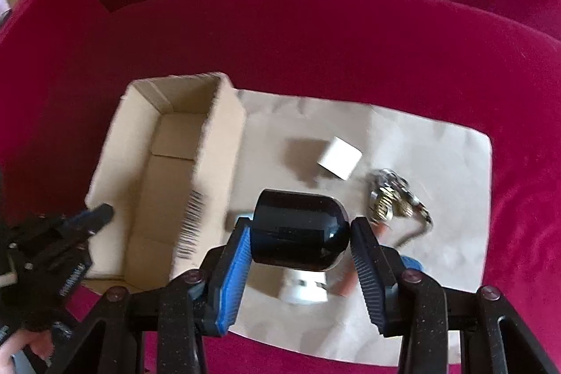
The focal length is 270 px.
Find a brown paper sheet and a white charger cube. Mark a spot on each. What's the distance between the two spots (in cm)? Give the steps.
Brown paper sheet: at (441, 157), depth ≈ 25.0 cm
White charger cube: at (339, 158), depth ≈ 23.8 cm
Difference in the image plane ≈ 10.7 cm
Depth difference = 25.0 − 23.8 = 1.2 cm
Distance = √(difference in the image plane² + depth difference²) = √(10.7² + 1.2²) = 10.8 cm
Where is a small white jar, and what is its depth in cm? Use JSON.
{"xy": [304, 288], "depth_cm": 19.2}
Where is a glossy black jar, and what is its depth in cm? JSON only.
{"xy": [299, 223], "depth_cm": 10.8}
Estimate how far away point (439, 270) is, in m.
0.21
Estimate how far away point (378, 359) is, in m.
0.18
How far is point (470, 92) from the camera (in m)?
0.28
